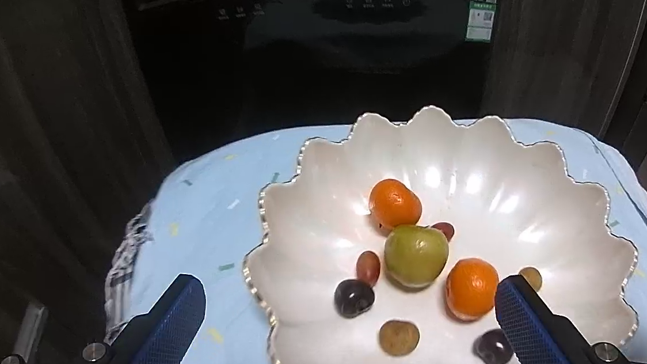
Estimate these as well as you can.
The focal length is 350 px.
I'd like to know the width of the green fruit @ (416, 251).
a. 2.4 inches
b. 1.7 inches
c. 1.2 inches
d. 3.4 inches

b. 1.7 inches

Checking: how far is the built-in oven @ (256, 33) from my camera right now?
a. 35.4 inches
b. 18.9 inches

b. 18.9 inches

